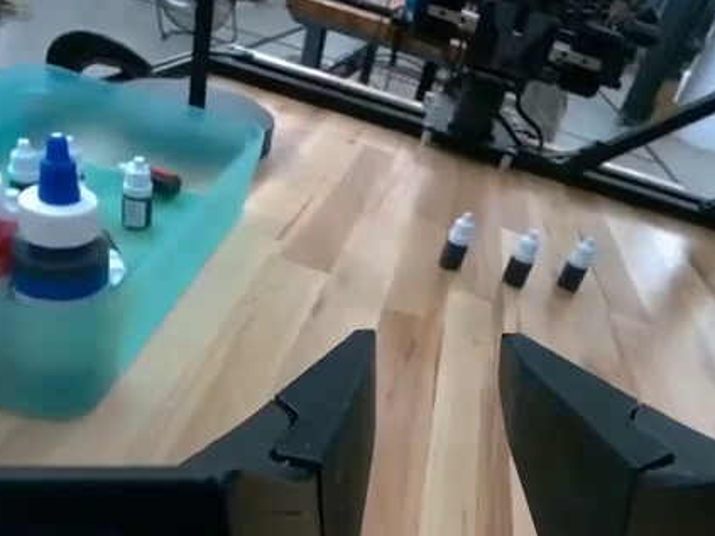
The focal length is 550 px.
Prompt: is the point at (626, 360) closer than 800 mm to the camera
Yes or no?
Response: Yes

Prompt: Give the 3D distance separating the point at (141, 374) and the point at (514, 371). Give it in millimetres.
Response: Approx. 241 mm

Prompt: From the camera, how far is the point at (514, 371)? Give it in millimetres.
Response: Approx. 94 mm

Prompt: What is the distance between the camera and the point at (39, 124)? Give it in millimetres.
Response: Approx. 447 mm

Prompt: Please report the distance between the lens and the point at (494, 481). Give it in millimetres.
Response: Approx. 274 mm

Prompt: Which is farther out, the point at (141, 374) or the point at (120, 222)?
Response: The point at (120, 222)

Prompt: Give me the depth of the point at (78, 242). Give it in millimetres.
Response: Approx. 222 mm

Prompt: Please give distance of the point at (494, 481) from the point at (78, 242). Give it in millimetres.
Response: Approx. 221 mm

